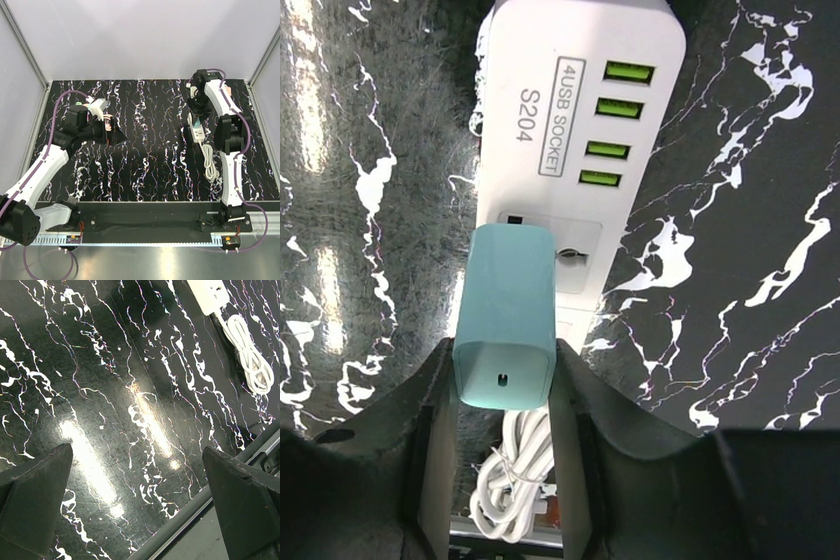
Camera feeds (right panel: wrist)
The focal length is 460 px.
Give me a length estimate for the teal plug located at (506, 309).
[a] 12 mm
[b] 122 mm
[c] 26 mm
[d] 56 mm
[d]

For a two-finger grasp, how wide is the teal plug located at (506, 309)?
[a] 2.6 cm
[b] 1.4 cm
[a]

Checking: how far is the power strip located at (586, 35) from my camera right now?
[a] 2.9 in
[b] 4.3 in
[b]

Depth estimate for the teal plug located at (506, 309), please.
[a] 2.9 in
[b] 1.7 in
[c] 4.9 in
[c]

